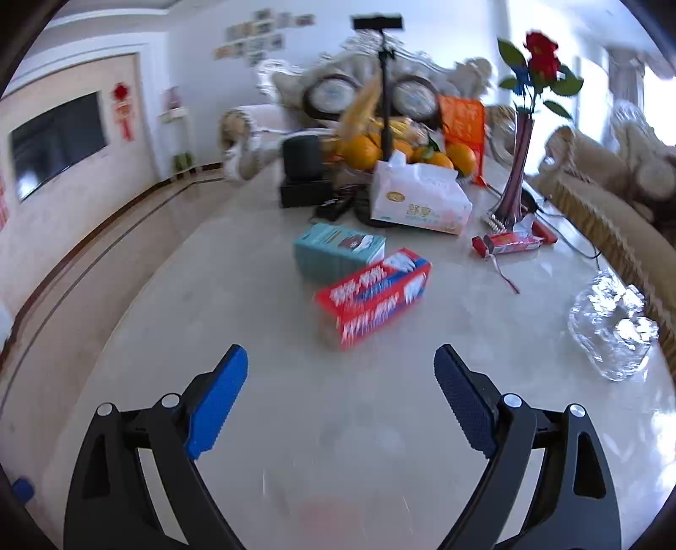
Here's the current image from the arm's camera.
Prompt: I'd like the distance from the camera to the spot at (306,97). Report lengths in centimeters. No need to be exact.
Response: 139 cm.

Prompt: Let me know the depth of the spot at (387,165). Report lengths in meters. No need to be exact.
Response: 0.31 m.

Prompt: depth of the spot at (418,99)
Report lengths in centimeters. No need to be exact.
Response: 126 cm.

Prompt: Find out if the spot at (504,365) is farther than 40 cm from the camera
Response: No.

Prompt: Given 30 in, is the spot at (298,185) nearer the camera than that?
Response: Yes.

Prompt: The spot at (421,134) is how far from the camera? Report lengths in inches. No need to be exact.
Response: 24 in.

